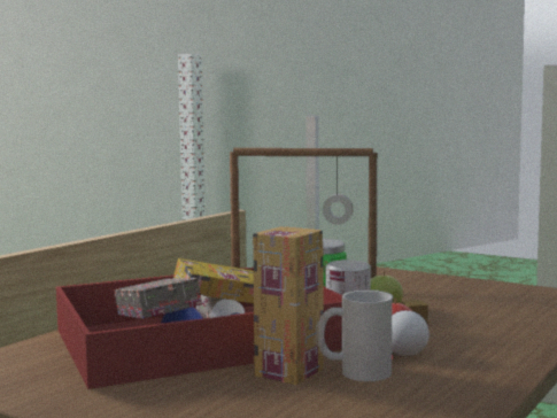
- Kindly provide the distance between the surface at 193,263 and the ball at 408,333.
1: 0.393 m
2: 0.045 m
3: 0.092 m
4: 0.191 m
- 1
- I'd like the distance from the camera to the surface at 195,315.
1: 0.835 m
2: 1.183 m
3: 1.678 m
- 2
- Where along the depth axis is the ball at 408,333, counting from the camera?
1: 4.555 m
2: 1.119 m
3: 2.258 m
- 2
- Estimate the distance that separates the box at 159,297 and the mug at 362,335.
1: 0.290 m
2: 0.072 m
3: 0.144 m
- 1
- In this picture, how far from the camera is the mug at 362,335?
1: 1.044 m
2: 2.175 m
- 1
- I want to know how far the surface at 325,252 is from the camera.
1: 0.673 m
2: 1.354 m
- 2
